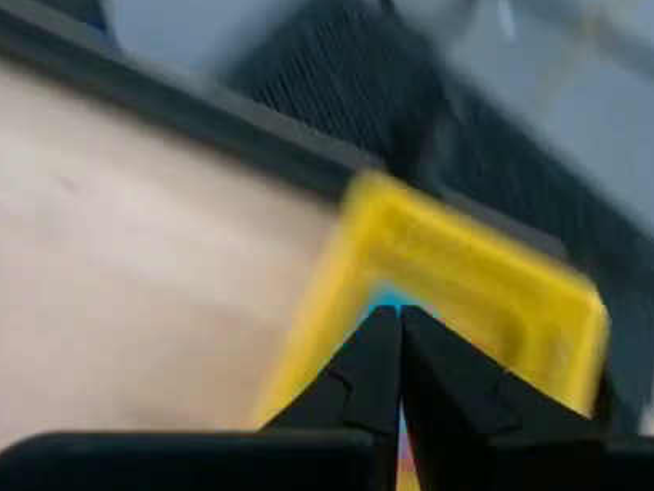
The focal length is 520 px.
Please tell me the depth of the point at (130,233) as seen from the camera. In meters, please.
Looks like 0.239 m.

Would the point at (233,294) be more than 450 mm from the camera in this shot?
nope

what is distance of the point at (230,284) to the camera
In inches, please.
9.6 in or so.

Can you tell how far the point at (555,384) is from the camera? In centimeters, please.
21.9 cm.

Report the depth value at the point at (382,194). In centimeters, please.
It's about 22.1 cm away.

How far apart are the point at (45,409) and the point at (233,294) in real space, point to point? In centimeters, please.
The distance is about 8.8 cm.

